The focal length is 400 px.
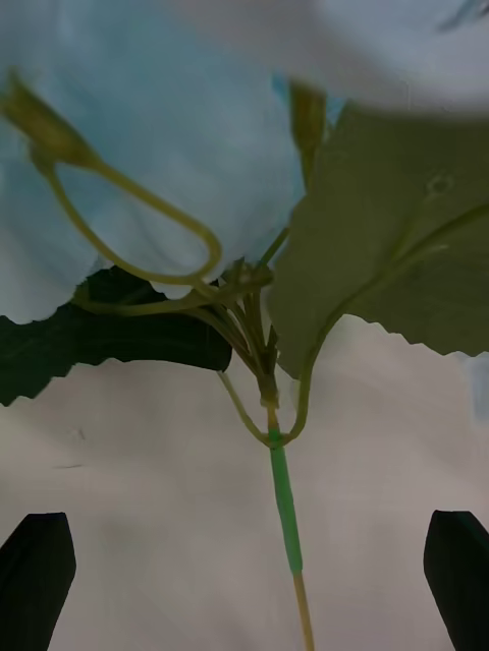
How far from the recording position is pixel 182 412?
14.8 centimetres

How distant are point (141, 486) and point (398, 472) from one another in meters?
0.10

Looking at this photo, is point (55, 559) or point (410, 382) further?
point (410, 382)

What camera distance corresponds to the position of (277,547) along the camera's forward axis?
15.5cm

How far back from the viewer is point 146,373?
0.14m

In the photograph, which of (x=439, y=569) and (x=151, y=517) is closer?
(x=439, y=569)

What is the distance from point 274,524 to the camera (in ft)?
0.51

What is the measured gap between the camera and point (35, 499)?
141 mm

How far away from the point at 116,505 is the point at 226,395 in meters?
0.06

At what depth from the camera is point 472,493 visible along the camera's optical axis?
0.17 meters

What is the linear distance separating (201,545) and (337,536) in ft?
0.18

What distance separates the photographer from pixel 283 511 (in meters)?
0.15

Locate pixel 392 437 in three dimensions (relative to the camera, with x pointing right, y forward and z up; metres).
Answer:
(0.061, 0.160, -0.045)

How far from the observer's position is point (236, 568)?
0.15 metres

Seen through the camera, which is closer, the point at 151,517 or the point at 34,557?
the point at 34,557

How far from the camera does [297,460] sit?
0.507 feet

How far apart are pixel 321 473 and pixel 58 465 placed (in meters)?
0.10

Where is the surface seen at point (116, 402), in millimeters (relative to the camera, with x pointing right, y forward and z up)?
(-44, 144, -27)

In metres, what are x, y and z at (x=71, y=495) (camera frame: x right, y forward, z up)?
(-0.060, 0.143, -0.061)

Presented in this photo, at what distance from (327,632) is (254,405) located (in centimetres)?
9.8
